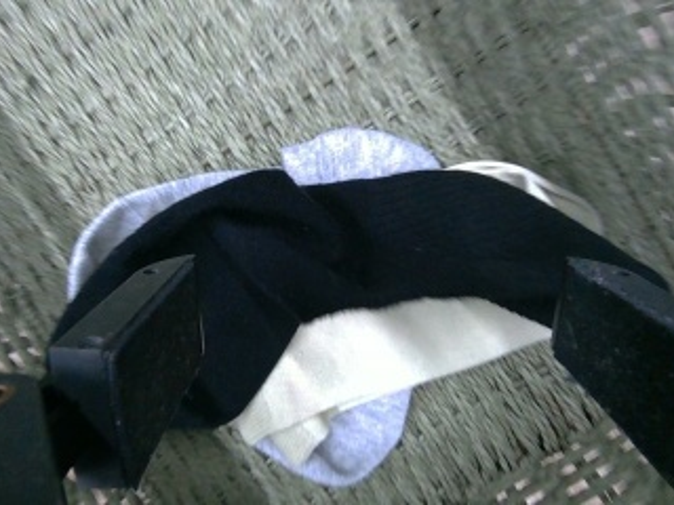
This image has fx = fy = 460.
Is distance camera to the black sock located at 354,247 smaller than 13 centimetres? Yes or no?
No
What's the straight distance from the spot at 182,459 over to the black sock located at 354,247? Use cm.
12.9 centimetres
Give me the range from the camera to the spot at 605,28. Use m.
0.154 metres
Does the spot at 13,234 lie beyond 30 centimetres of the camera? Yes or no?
No
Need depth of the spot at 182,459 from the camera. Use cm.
20.8 centimetres
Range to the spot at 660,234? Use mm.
188 millimetres
